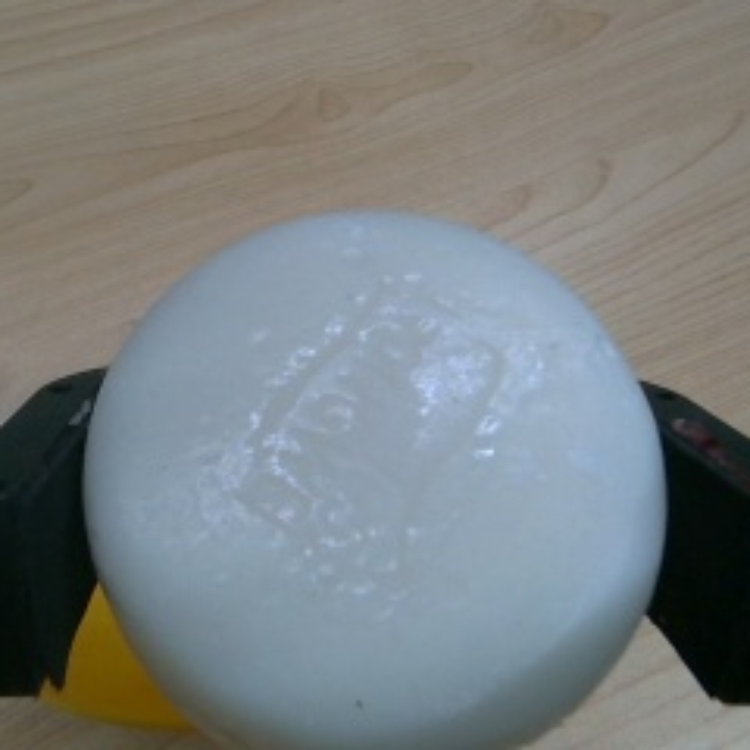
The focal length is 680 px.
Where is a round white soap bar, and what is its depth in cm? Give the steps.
Position in the image: (379, 504)
Endpoints: (85, 481), (660, 481)
Size in the image = 660 - 85 = 575 px
Real size ≈ 6.1 cm
Distance from the camera = focal length * real size / size in the image = 680 * 6.1 / 575 = 7.2 cm
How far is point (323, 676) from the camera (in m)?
0.062
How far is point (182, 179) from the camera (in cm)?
21.8
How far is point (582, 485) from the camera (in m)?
0.068
